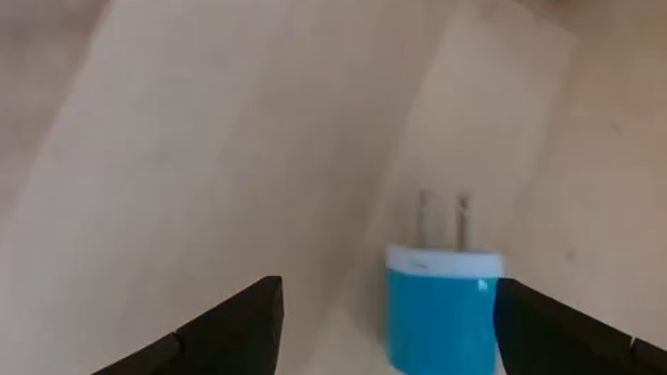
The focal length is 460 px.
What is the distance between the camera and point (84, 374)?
0.13 meters

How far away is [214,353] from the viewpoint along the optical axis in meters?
0.07

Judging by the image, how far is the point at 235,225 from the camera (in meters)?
0.14

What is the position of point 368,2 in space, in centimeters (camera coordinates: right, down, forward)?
(1.2, -6.0, 15.2)

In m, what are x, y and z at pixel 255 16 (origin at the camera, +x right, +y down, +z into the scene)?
(-0.024, -0.053, 0.145)

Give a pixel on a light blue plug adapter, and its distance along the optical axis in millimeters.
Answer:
(443,316), 117 millimeters

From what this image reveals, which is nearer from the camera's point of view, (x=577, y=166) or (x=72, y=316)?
(x=72, y=316)

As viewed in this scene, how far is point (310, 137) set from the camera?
145 millimetres

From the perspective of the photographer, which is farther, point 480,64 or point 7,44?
point 480,64

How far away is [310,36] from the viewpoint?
5.82 inches

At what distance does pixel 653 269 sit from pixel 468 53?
107 millimetres

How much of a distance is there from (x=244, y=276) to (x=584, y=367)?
9.6cm

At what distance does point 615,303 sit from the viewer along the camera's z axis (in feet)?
0.53

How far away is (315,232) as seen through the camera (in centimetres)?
14.3

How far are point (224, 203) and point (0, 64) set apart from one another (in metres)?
0.07

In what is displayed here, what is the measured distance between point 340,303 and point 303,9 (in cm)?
9.4

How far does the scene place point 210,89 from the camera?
14.1 cm
